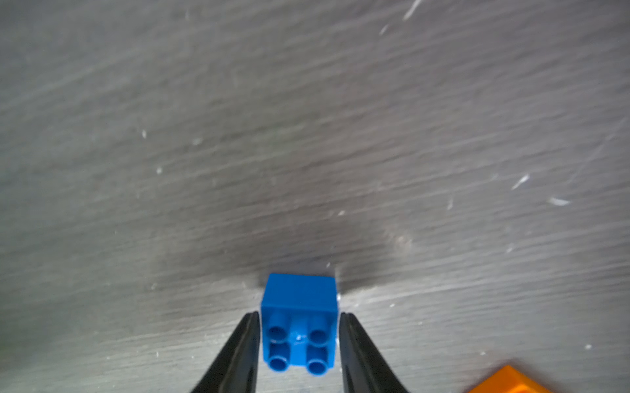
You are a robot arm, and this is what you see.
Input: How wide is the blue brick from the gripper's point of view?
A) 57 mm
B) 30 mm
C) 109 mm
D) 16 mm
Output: B
